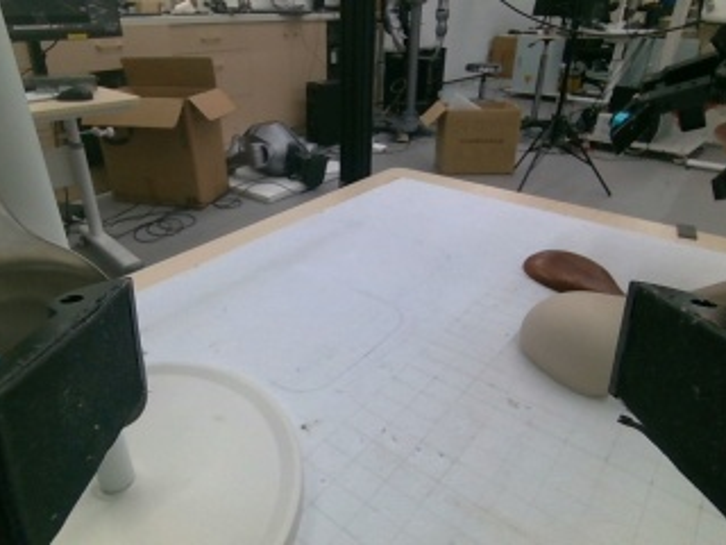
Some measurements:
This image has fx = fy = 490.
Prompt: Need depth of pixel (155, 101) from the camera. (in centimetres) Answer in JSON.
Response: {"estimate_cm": 209.0}

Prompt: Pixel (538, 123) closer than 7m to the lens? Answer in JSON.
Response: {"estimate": true}

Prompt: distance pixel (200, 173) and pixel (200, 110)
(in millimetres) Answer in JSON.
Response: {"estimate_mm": 306}

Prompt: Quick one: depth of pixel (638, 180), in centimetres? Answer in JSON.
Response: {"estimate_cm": 291.2}

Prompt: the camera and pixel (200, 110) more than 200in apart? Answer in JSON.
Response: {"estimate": false}

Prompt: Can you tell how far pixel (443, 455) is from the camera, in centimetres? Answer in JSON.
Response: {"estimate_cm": 30.8}

